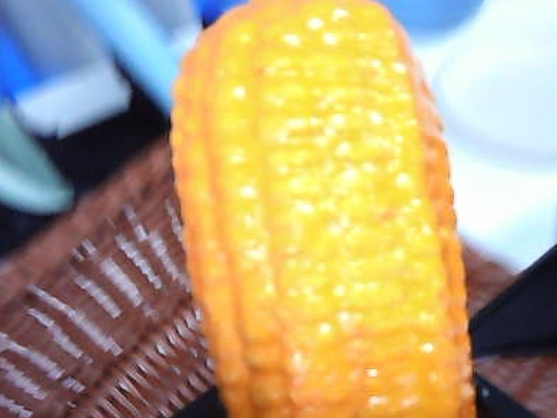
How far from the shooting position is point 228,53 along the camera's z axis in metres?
0.102

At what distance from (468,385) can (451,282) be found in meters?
0.018

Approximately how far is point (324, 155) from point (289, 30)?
0.065 feet

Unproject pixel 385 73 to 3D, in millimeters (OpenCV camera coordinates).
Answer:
(16, -21, 100)

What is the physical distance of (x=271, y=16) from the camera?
0.337 ft

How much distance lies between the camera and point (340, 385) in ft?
0.311

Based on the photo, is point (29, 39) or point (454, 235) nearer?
point (454, 235)

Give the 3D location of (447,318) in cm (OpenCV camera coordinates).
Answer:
(2.6, 1.7, 9.8)

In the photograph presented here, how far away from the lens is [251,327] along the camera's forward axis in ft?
0.320

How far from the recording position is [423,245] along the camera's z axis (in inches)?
3.84

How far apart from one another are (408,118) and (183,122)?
0.035 metres

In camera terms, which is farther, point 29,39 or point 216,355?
point 29,39

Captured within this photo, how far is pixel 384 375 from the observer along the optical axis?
3.75 inches

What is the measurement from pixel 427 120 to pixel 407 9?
1.946ft

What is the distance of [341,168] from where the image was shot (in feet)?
0.313

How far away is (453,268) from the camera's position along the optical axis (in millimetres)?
102

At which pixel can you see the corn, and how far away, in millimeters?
[330,291], 94 millimeters

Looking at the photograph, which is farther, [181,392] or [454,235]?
[181,392]
